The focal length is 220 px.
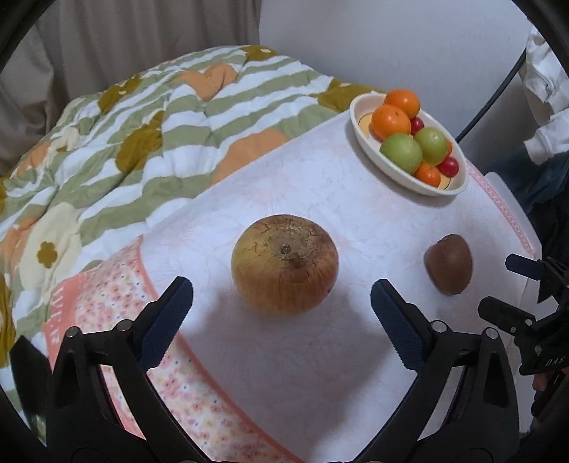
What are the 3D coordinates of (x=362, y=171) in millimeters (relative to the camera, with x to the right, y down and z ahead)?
(95, -56, 246)

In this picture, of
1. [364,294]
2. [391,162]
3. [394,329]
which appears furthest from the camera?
[391,162]

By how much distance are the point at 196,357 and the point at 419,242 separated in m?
0.24

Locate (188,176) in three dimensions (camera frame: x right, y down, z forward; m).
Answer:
(-0.194, -0.085, 0.416)

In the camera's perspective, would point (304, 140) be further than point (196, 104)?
No

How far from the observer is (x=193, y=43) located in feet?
2.84

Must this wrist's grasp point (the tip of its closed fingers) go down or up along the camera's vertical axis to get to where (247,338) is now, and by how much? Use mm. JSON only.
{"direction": "down", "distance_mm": 61}

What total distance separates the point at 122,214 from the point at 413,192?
1.732 ft

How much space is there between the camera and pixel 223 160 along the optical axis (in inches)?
18.09

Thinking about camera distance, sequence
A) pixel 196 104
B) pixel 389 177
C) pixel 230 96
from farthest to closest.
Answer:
pixel 230 96, pixel 196 104, pixel 389 177

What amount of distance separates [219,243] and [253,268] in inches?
3.01

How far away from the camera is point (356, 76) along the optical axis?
764mm

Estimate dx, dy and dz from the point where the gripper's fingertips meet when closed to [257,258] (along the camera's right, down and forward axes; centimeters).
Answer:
(-1.5, -1.1, -0.4)

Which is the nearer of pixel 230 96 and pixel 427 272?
pixel 427 272

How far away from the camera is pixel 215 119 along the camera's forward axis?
56.1 cm

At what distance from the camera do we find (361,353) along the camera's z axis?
152 mm

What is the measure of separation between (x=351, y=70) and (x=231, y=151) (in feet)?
2.32

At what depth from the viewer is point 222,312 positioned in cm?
16.1

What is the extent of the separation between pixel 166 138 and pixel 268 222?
41.8 centimetres

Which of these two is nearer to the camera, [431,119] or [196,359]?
[196,359]

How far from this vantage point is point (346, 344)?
0.15 m

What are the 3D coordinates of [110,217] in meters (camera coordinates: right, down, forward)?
(-0.380, -0.001, 0.371)

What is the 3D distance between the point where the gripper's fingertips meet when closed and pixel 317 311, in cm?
6.3

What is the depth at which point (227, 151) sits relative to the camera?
0.47 metres

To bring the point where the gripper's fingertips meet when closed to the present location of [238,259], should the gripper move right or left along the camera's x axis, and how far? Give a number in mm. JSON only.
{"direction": "left", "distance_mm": 27}

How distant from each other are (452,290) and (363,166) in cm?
17.8

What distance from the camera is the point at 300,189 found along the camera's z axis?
22.5 cm
